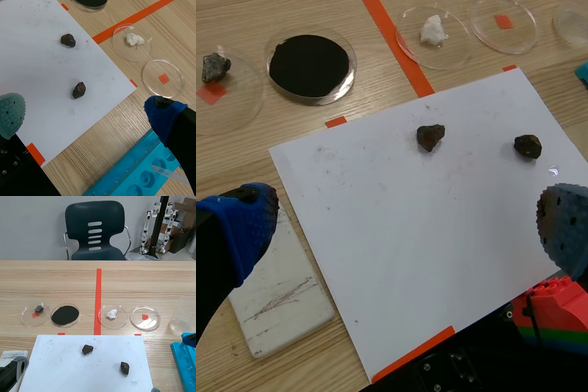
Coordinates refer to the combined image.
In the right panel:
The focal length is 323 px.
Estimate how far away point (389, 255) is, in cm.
27.3
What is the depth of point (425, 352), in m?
0.252
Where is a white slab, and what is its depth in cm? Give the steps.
Position in the image: (284, 298)
Endpoints: (230, 301), (310, 262)
Size in pixels = √((310 − 230)² + (301 − 262)²) = 89 px
Physical size ≈ 6.2 cm
Distance from the camera = focal length × physical size ÷ size in pixels = 323 × 6.2 ÷ 89 = 22.5 cm
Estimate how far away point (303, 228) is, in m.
0.268
